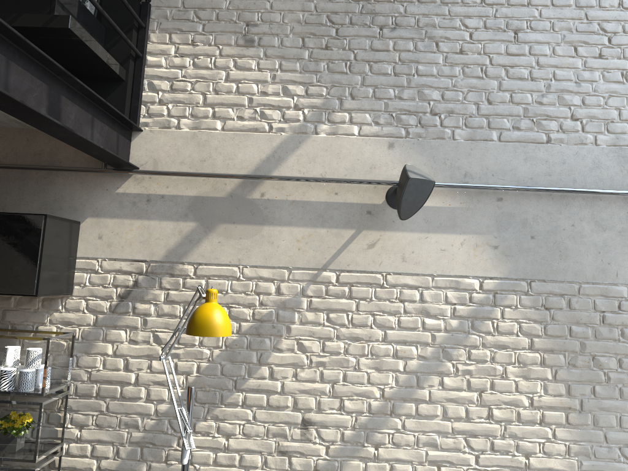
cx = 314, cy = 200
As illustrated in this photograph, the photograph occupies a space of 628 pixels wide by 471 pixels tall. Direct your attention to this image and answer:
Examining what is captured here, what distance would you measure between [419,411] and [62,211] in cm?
233

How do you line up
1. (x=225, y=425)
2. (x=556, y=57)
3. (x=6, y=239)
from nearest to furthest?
(x=6, y=239), (x=225, y=425), (x=556, y=57)

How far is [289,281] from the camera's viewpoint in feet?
10.1

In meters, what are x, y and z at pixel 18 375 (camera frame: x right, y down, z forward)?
(-1.56, 0.92, 2.86)

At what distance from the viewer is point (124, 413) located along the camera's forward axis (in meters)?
3.02

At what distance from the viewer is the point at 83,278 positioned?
312 cm

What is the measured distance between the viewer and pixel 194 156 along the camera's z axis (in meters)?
3.21

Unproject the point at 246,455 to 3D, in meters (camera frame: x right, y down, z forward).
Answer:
(-0.37, 1.39, 2.96)

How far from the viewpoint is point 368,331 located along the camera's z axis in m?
3.03

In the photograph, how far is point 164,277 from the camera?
312cm

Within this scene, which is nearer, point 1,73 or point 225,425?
point 1,73

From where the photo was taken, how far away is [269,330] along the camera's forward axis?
3.05m

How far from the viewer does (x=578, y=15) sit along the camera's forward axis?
3.25 m

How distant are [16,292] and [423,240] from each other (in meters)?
2.17

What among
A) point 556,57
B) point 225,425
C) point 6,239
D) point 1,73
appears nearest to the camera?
point 1,73

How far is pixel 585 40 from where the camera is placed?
3.22 m

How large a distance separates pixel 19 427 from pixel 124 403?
52 cm

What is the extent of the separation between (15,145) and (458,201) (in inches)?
104

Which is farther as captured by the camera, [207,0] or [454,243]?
[207,0]

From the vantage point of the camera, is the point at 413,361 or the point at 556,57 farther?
the point at 556,57

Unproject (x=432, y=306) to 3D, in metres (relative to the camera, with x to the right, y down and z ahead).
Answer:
(0.66, 0.59, 3.04)

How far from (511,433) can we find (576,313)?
75 centimetres

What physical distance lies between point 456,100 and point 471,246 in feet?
2.81
